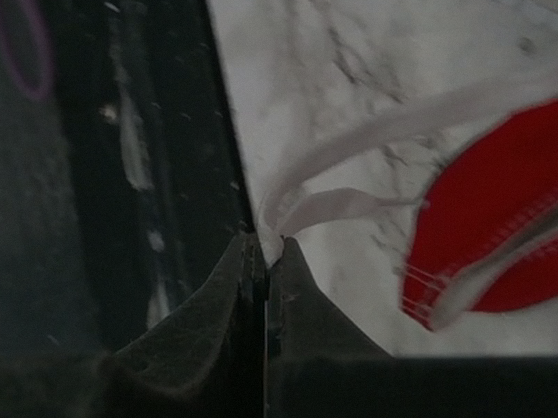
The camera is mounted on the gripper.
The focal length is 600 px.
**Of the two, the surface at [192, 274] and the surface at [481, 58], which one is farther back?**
the surface at [192, 274]

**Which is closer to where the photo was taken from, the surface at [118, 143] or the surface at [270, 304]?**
the surface at [270, 304]

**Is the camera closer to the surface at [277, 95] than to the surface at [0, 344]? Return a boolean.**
true

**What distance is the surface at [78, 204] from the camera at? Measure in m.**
about 0.381 m

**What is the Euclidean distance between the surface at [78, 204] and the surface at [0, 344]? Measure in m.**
about 0.131 m

